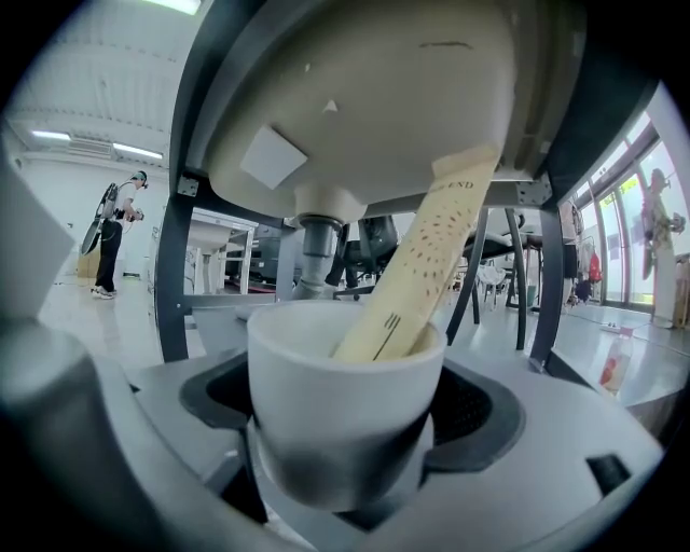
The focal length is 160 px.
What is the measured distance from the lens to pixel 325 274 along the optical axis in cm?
22.2

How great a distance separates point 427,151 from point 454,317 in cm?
56.2

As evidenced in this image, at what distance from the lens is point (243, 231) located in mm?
798

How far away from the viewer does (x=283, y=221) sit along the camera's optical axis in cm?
50.7

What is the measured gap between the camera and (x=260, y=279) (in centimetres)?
130.8

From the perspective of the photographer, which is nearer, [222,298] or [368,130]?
[368,130]

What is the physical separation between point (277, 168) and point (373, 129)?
0.361 ft

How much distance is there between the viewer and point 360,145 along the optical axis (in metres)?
0.124

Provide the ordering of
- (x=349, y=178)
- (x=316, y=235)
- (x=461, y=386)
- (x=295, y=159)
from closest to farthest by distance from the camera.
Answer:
(x=461, y=386) < (x=295, y=159) < (x=349, y=178) < (x=316, y=235)

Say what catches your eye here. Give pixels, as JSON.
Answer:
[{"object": "long tan flat packet", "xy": [426, 256]}, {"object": "white cup", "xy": [343, 394]}]

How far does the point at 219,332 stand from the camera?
0.728 ft

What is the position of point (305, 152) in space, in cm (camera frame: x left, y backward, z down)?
(3.8, -13.7, -11.9)

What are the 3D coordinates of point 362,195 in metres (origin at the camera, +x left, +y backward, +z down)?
(-0.025, -0.207, -0.104)

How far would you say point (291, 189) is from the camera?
20.2 cm

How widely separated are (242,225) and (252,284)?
2.170ft

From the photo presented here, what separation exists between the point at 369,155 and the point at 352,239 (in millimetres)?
879

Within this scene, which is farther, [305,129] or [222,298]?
[222,298]

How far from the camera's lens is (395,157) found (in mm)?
135
